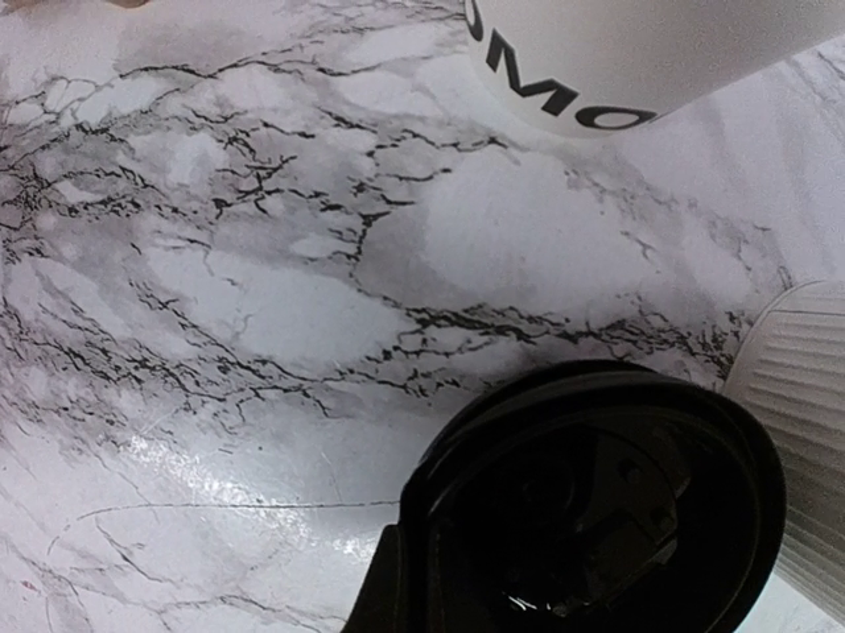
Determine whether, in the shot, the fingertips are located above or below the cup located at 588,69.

The fingertips appear below the cup located at 588,69 in the shot.

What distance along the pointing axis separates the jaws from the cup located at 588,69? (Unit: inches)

1.0 inches or so.

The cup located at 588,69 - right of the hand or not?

yes

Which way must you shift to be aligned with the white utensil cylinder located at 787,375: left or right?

Looks like right.

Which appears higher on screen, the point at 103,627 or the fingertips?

In the photo, the fingertips appear higher than the point at 103,627.

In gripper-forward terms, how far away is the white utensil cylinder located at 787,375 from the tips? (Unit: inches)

That'd be 0.7 inches.

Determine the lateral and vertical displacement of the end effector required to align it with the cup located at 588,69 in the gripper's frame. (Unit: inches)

Go 1.3 inches to the right and 3.8 inches up.

